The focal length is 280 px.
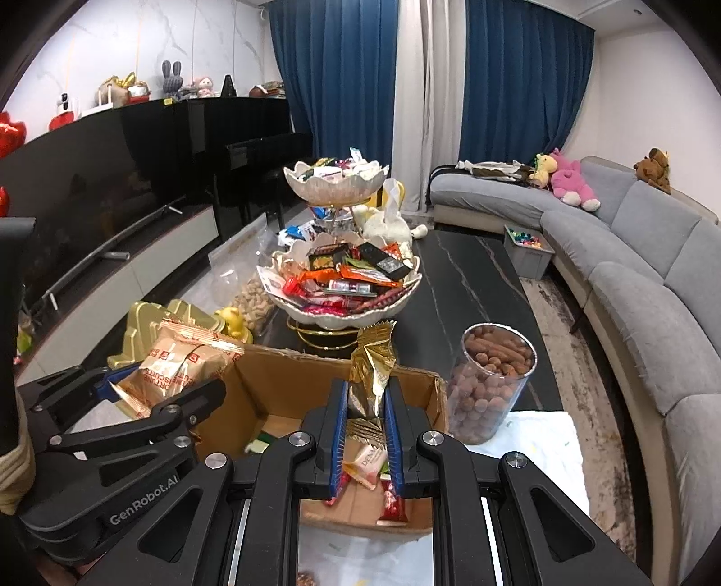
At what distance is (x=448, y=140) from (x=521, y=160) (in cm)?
69.4

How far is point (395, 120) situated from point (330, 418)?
2.49 meters

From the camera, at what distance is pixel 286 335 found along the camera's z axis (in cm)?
51.8

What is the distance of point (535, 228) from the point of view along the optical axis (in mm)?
1496

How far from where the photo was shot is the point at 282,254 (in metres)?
0.53

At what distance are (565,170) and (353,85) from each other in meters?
1.90

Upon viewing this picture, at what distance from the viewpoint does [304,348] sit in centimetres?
49.1

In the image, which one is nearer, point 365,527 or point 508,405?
point 365,527

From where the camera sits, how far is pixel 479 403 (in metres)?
0.29

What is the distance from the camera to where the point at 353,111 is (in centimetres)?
196.2

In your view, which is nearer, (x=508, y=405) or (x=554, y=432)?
(x=508, y=405)

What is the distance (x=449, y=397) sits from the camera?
0.34m

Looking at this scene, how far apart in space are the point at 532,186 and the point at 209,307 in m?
2.34

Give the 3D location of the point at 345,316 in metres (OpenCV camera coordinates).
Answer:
(-0.027, 0.009, 0.399)

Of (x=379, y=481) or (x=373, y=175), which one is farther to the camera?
(x=373, y=175)

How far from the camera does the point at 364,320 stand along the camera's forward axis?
40.6 cm

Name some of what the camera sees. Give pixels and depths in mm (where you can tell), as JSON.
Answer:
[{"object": "grey sofa", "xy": [631, 253]}, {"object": "narrow gold foil sachet", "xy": [372, 365], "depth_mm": 119}]

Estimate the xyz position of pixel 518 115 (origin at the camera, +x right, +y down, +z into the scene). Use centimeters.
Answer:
(134.5, -170.5, 169.9)
